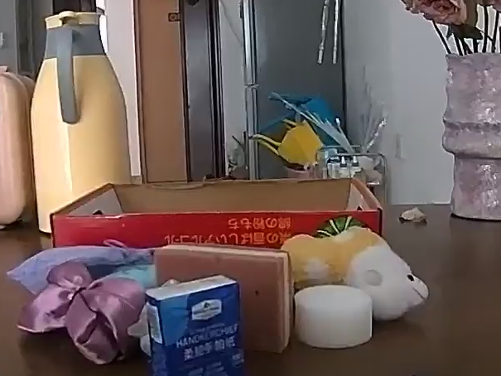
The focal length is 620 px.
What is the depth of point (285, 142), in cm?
310.9
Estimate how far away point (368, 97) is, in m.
2.705
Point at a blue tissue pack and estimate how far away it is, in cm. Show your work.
Position in the image: (199, 372)
Opposite edges: (150, 351), (242, 344)
Apparent span = √((242 - 150)² + (351 - 344)²) = 92 px
True span ≈ 5.6 cm
Depth = focal length × true span / apparent span = 620 × 5.6 / 92 = 37.7 cm
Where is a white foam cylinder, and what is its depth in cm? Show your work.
Position in the image: (332, 315)
Opposite edges: (295, 316), (372, 316)
Apparent span = 372 - 295 = 77 px
True span ≈ 5.8 cm
Depth = focal length × true span / apparent span = 620 × 5.8 / 77 = 46.7 cm
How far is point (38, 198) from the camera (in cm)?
87.4
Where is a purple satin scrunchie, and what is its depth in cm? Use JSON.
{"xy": [98, 312], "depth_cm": 43.0}
